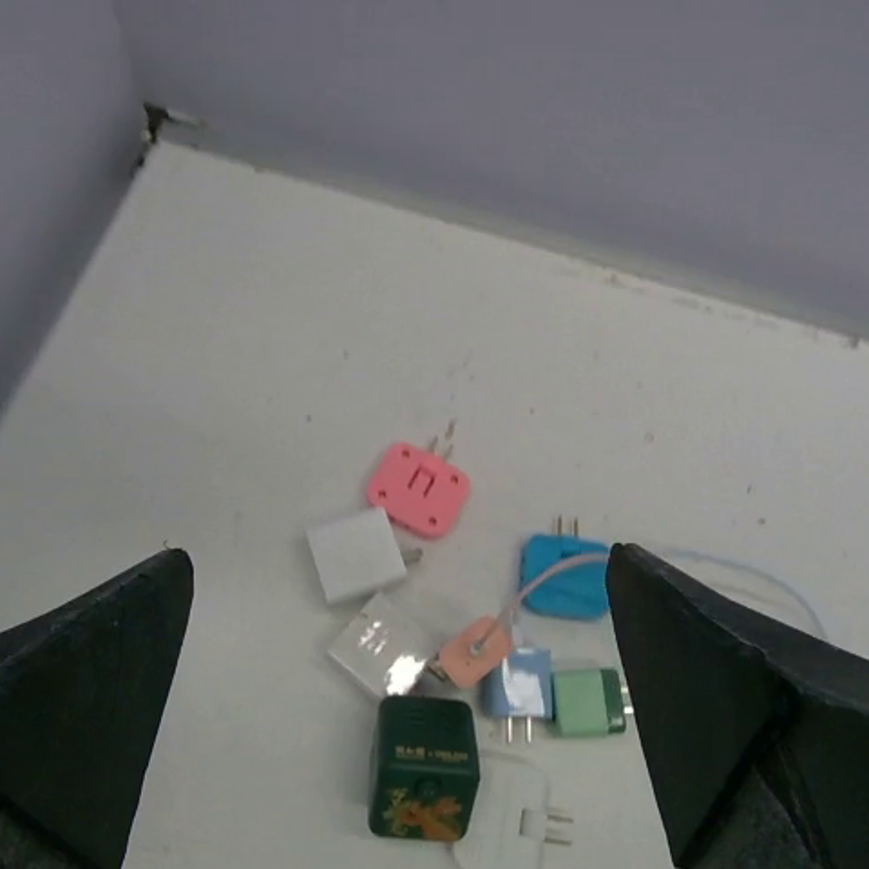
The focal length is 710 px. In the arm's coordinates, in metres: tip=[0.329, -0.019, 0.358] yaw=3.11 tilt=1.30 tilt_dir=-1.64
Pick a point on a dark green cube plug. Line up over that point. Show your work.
Dark green cube plug: at (426, 773)
Where the gripper would land: (347, 708)
Gap right in the picture: about 0.041 m
Gap up in the picture: about -0.039 m
Picture right, in the arm's axes = (cos(yaw), sin(yaw)) = (cos(3.11), sin(3.11)) = (-1.000, 0.032)
Picture up, in the arm's axes = (-sin(yaw), cos(yaw)) = (-0.032, -1.000)
Move = gap right * picture right + gap up * picture up = 0.041 * (-1.000, 0.032) + (-0.039) * (-0.032, -1.000) = (-0.040, 0.040) m
New position = tip + move = (0.329, -0.019) + (-0.040, 0.040) = (0.289, 0.021) m
Distance to move = sqrt((-0.040)^2 + 0.040^2) = 0.057 m
Lined up to begin with (within 0.02 m)? 0.057 >= 0.02, so no
